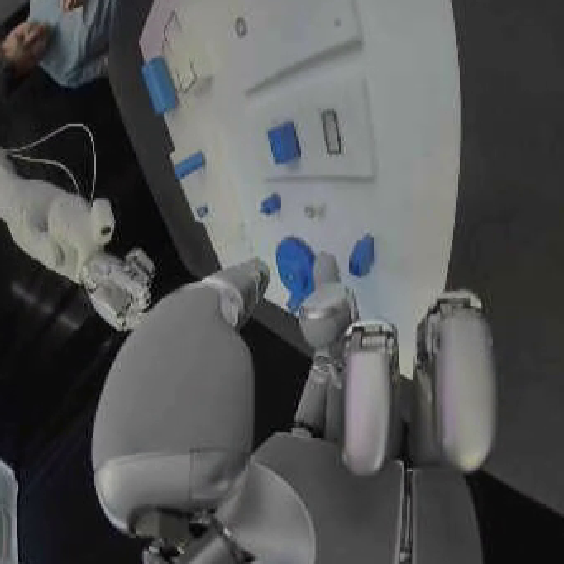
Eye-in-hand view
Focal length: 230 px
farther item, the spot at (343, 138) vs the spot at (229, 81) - The spot at (229, 81)
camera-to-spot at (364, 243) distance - 157 millimetres
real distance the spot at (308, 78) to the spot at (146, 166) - 570 millimetres
